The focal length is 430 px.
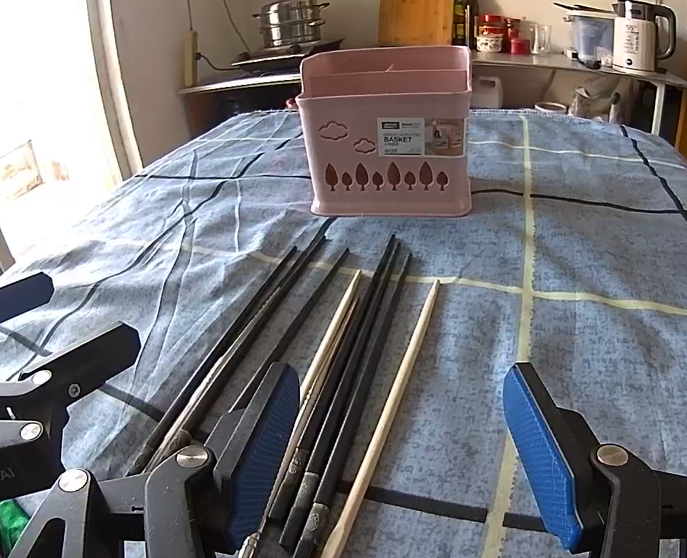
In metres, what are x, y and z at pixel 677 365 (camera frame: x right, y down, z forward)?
(0.187, 0.052, 0.186)

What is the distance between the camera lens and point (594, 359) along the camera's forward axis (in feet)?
0.68

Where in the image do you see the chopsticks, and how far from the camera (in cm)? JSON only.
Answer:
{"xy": [330, 382], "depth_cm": 22.5}

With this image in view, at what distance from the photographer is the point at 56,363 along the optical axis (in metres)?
0.12

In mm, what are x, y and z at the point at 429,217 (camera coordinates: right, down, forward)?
(74, -53, 364)

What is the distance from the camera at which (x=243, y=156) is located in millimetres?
545

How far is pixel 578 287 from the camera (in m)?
0.25

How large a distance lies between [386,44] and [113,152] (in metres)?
1.16

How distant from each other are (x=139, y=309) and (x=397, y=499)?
23.8cm

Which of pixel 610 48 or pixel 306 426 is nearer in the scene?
pixel 306 426

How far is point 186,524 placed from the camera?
0.197ft

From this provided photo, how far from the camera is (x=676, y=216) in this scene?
30.7cm

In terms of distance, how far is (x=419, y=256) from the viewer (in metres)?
0.31

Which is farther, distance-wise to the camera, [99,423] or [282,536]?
[99,423]

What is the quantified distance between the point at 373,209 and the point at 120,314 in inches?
9.16

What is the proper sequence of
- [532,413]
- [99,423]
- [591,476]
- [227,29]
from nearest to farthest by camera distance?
1. [591,476]
2. [532,413]
3. [99,423]
4. [227,29]

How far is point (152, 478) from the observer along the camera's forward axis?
2.79 inches

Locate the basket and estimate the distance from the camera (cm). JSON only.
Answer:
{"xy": [390, 146], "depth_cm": 34.2}

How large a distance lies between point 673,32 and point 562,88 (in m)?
0.61
